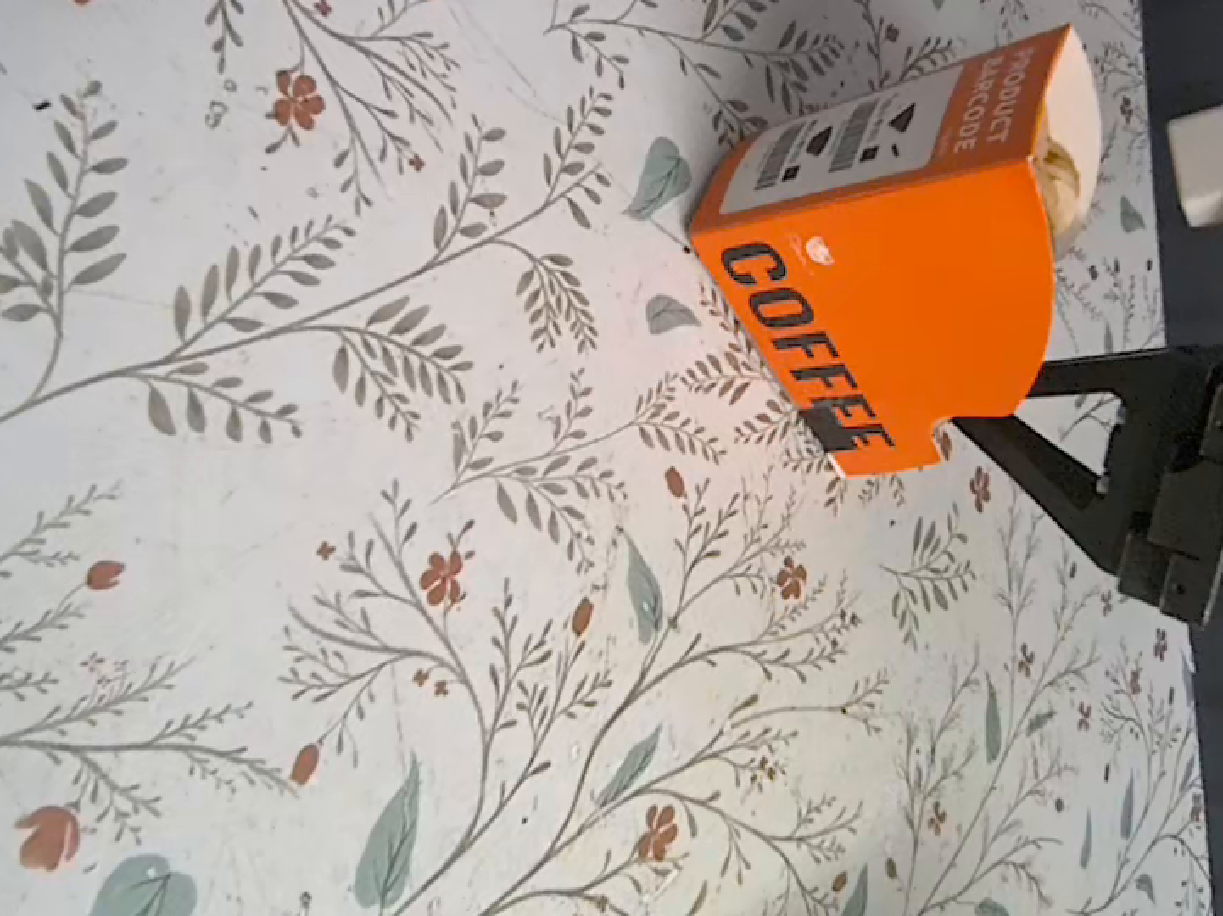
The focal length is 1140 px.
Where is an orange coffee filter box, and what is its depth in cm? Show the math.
Position in the image: (872, 223)
Edges: (870, 94), (980, 414)
Size in the image = √((980 − 870)² + (414 − 94)²) = 338 px
Actual size ≈ 9.6 cm
Distance from the camera = focal length × actual size ÷ size in the image = 1140 × 9.6 ÷ 338 = 32.4 cm
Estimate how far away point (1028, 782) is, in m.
0.498
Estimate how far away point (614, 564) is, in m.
0.331
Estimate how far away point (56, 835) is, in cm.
22.2
